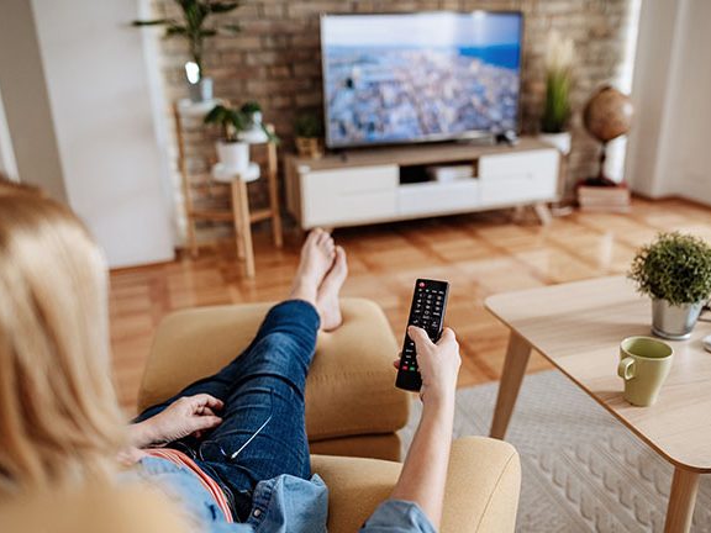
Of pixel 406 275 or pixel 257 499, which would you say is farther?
pixel 406 275

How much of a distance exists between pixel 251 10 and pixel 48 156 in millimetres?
1242

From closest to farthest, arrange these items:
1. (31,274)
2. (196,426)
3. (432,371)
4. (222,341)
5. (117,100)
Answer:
(31,274), (432,371), (196,426), (222,341), (117,100)

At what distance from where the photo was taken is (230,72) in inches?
128

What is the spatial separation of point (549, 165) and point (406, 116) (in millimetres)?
847

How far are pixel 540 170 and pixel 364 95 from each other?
1.06 metres

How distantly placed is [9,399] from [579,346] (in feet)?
3.73

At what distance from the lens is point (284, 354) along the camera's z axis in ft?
3.98

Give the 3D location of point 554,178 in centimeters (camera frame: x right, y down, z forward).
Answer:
(112, -50, 356)

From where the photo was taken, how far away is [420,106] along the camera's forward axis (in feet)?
11.2

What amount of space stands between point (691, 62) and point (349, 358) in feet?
11.1

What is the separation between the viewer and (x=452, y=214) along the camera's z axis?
145 inches

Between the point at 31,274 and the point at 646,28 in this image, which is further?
the point at 646,28

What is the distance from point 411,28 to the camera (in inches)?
128

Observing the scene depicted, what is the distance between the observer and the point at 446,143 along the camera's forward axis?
3.58m

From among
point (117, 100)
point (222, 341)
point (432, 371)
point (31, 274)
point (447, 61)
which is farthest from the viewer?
point (447, 61)

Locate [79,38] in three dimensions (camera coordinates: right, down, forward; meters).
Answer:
(-1.20, -0.99, 2.74)

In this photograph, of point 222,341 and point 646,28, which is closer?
point 222,341

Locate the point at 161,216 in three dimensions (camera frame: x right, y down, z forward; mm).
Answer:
(-949, -244, 3081)

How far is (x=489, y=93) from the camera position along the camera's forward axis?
138 inches

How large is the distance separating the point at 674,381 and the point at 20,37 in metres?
3.01

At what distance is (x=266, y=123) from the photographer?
11.1ft

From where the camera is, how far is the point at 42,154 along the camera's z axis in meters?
3.10
